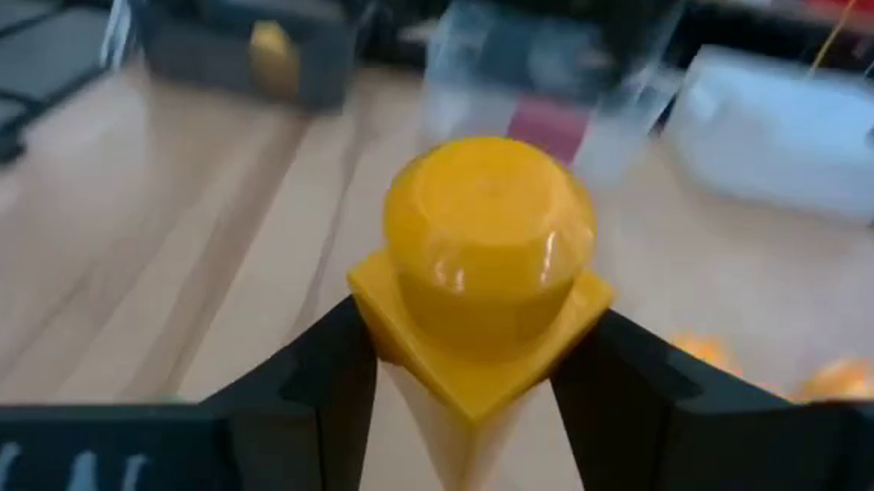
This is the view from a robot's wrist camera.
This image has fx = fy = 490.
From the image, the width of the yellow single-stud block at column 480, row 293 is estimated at 3.8 cm.
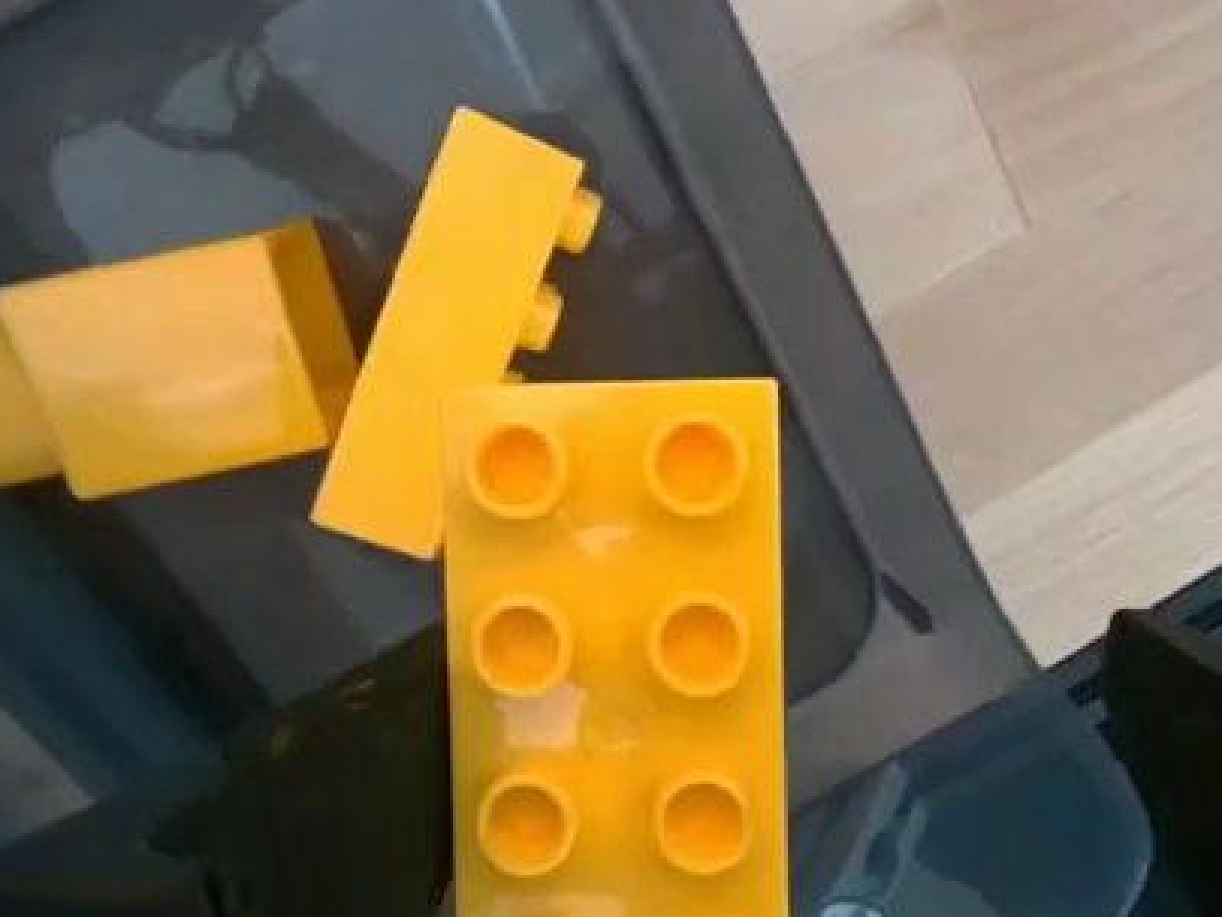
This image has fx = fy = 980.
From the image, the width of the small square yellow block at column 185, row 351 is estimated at 3.3 cm.
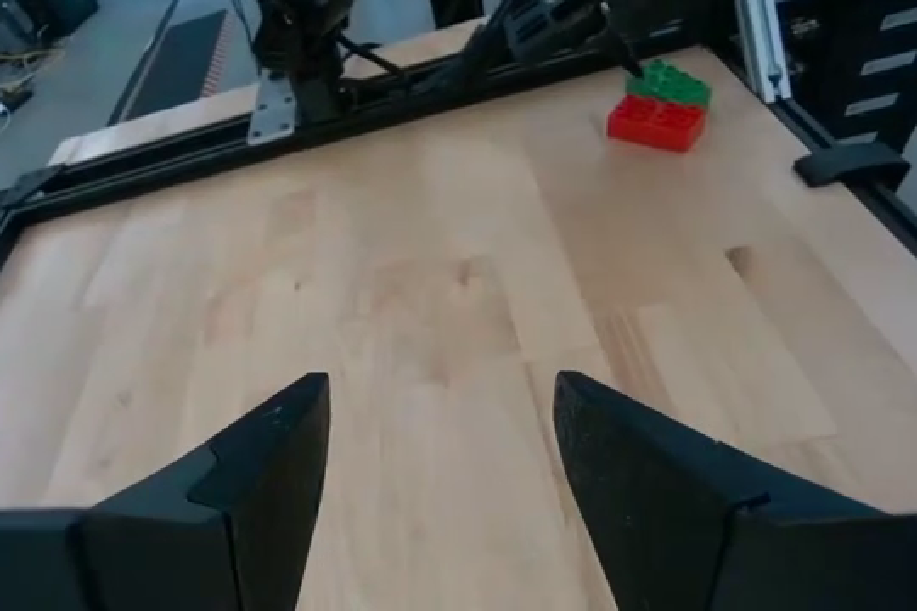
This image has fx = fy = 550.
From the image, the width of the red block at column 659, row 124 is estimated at 3.9 cm.
